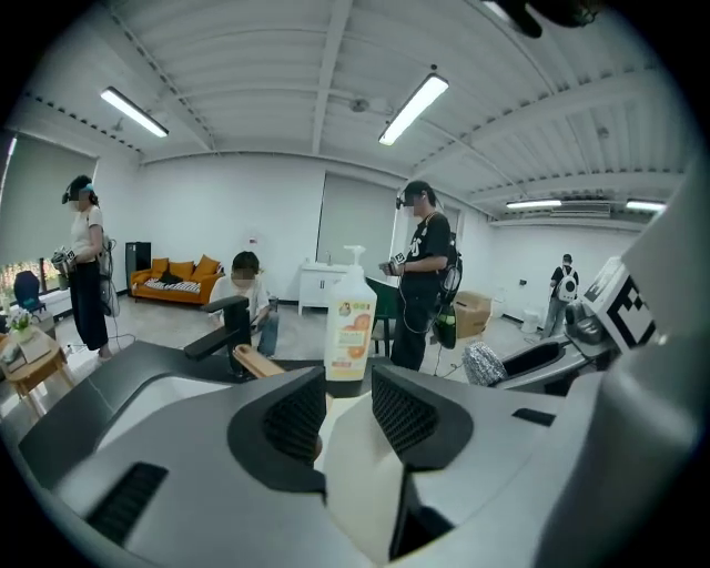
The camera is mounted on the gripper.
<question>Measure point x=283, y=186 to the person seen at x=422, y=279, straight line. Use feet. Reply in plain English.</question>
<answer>Roughly 9 feet.</answer>
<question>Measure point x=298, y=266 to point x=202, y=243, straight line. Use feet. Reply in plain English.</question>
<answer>Roughly 6 feet.</answer>
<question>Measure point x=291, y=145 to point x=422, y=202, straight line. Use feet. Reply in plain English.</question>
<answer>Roughly 8 feet.</answer>
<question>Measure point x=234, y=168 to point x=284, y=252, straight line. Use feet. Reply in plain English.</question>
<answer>Roughly 6 feet.</answer>
